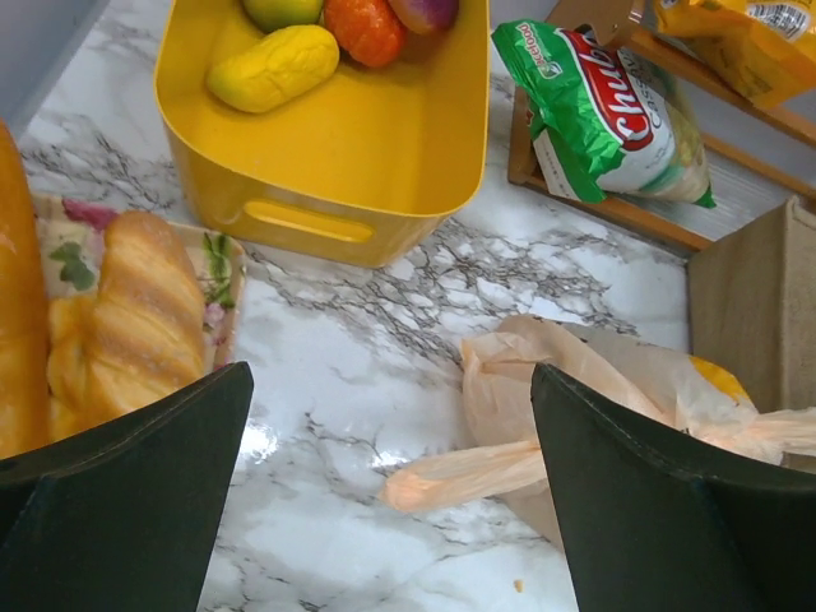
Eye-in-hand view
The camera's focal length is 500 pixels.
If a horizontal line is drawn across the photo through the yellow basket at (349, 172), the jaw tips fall below it.
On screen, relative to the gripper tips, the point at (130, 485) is lower.
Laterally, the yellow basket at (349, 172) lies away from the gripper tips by 0.047m left.
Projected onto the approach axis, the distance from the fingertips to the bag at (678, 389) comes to 0.085m.
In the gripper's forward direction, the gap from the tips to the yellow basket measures 0.289m.
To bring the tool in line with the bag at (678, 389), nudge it right.
